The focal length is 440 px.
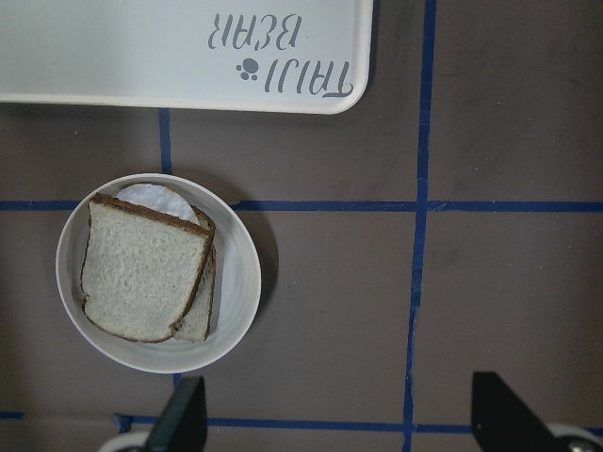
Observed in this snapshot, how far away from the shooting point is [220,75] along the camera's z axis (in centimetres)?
40.1

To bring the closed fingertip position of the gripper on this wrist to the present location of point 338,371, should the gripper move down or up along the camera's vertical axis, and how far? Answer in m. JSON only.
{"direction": "down", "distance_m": 0.092}

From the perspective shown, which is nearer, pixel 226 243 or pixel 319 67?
pixel 319 67

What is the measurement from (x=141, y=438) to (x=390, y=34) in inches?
19.00

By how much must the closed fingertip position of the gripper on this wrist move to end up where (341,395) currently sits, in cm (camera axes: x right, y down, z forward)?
(2.8, 11.9, 29.6)

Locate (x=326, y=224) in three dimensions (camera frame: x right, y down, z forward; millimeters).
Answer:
(22, -1, 424)

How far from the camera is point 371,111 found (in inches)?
15.81

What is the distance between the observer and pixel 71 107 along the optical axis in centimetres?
41.5

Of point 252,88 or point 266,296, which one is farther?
point 266,296

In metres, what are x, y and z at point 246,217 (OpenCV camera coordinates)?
(-0.056, -0.008, 0.428)

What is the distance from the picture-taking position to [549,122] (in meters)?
0.395

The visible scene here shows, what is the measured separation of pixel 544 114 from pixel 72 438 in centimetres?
58.8

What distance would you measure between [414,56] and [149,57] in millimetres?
240

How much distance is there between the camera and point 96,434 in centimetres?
48.1

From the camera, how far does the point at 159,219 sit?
38.3cm

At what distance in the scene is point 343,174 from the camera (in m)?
0.414

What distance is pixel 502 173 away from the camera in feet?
1.332

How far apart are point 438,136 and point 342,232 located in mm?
126

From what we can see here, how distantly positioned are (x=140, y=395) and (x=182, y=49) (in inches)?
14.04

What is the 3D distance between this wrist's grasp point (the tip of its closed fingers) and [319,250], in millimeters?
271

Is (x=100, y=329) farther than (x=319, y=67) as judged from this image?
Yes

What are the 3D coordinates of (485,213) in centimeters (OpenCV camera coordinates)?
(17.2, -1.2, 41.4)

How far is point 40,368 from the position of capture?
1.541 feet

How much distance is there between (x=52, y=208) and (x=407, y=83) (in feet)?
1.195

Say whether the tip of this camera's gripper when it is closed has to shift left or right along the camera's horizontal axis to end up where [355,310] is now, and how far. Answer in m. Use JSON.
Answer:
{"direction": "right", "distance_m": 0.040}
